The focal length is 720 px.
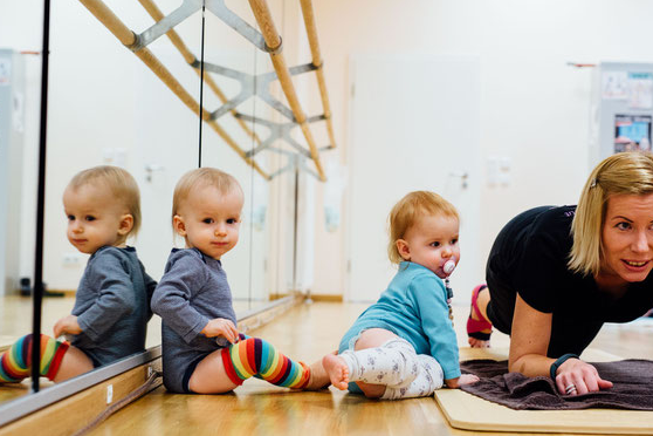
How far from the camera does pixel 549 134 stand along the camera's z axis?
5417 millimetres

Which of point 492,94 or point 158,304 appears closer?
point 158,304

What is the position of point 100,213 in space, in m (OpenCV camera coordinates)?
(-0.42, -0.01, 1.36)

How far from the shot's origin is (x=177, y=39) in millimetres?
1875

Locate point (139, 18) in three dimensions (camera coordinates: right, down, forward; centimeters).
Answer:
(-43, -46, 172)

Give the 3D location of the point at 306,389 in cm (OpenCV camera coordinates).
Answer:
(-4, 35, 149)

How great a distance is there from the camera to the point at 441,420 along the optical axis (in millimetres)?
1211

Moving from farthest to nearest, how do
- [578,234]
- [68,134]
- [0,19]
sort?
[68,134] → [578,234] → [0,19]

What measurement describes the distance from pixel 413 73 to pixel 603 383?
4.41m

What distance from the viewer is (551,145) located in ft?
17.7

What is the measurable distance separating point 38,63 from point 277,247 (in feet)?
10.1

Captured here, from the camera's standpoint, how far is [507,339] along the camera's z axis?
9.11 feet

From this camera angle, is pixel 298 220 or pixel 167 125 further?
pixel 298 220

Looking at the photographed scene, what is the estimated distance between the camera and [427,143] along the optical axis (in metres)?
5.53

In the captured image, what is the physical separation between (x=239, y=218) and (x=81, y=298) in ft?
1.19

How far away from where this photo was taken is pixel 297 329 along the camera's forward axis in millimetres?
2869

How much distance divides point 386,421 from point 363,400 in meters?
0.20

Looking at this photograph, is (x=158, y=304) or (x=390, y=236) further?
(x=390, y=236)

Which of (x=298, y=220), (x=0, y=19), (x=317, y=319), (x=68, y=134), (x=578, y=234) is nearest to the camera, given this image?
(x=0, y=19)

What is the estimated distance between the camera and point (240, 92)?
104 inches

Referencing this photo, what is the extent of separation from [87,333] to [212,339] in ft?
0.81

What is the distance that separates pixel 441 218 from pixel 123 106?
3.16ft

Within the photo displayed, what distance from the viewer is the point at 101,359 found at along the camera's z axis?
130 centimetres
